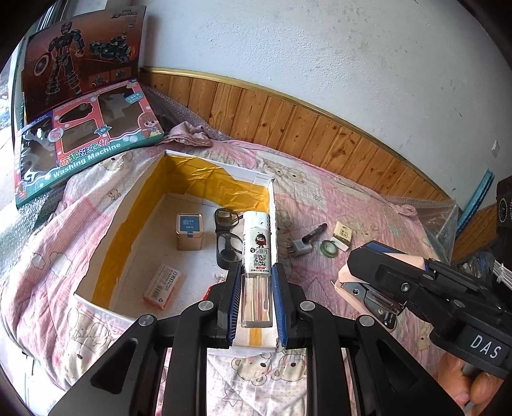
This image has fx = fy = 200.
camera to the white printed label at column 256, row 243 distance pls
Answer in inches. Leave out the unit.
5.2
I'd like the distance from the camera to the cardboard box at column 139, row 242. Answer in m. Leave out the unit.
0.313
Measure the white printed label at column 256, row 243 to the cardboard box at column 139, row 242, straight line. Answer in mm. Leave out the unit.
282
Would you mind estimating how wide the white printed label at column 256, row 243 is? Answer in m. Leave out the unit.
0.018
